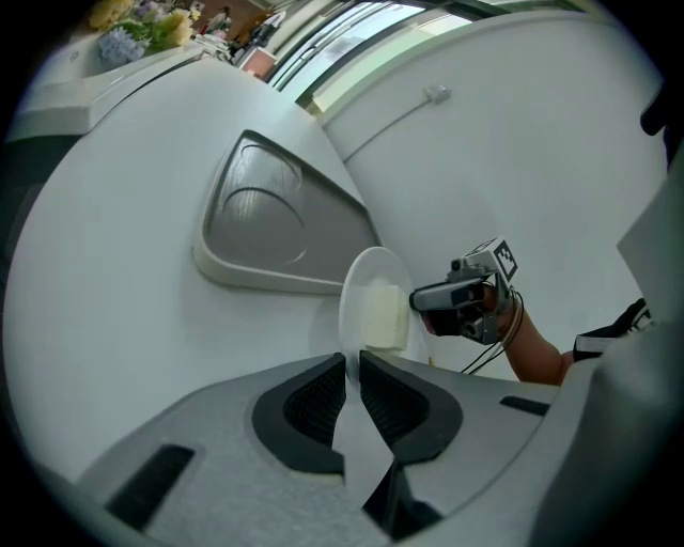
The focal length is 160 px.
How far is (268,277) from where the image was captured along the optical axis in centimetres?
11.9

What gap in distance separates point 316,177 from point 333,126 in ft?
2.385

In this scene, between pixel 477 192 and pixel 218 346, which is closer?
pixel 218 346

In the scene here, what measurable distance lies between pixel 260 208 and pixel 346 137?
79.0cm

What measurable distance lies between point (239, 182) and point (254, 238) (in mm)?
68

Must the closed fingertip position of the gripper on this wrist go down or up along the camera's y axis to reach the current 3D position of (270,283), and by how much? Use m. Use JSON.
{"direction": "up", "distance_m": 0.045}

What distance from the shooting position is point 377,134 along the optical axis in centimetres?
57.3

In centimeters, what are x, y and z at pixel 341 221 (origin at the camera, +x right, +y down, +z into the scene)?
(-0.7, -9.2, 27.7)

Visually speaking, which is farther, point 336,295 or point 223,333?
point 336,295

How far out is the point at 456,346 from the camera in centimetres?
48.4

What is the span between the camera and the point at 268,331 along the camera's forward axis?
4.94 inches

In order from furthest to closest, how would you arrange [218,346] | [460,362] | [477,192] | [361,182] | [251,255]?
[361,182]
[460,362]
[477,192]
[251,255]
[218,346]

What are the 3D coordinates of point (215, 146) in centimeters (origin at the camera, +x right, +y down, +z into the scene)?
(-16.8, -16.4, 14.2)

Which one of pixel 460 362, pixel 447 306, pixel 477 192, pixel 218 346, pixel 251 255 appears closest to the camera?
pixel 218 346

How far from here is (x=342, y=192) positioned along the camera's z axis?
1.045 feet

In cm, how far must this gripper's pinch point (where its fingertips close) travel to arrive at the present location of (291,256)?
10.5

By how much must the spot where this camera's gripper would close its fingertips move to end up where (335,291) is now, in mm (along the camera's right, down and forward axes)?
(-21, -32, 84)

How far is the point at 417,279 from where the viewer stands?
565mm

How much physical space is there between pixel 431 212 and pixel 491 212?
0.677 ft

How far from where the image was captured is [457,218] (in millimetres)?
470

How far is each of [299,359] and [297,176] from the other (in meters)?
0.244

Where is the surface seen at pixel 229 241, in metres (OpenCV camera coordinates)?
(-0.092, -0.025, 0.110)

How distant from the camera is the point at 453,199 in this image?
46.8cm

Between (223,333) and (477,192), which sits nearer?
(223,333)

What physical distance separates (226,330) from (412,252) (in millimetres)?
585

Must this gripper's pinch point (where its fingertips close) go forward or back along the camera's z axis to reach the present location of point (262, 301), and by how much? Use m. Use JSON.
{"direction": "forward", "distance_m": 0.022}

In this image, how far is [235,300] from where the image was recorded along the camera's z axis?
0.114 metres
